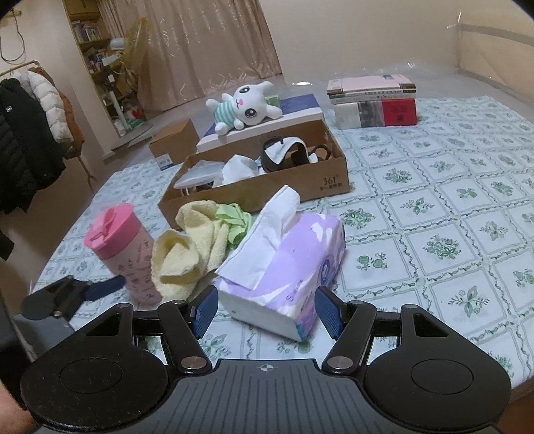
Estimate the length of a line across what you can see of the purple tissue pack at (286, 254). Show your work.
Actual size ≈ 13.8 cm
Opposite edges: (254, 325), (306, 212)
Size in the image = sqrt((306 - 254)^2 + (325 - 212)^2) = 124 px
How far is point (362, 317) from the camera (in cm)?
7.9
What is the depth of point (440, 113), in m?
0.537
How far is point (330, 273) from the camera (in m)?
0.267
